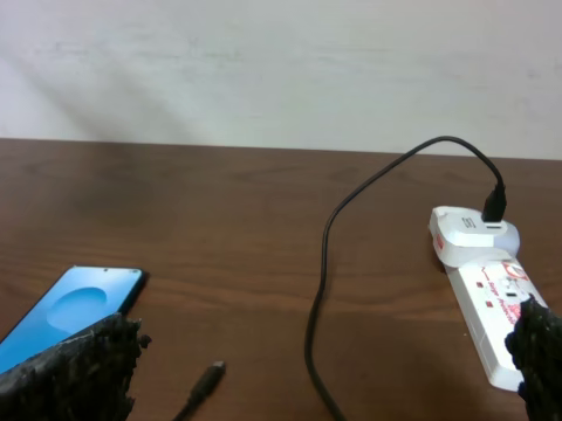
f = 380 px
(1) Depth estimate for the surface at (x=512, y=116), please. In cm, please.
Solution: 54.3 centimetres
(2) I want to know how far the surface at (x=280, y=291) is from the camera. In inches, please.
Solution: 13.4 inches
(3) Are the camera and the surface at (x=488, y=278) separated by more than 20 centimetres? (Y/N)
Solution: Y
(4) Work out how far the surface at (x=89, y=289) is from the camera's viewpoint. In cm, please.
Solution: 34.2 centimetres
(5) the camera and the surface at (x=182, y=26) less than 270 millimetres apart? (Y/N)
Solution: N
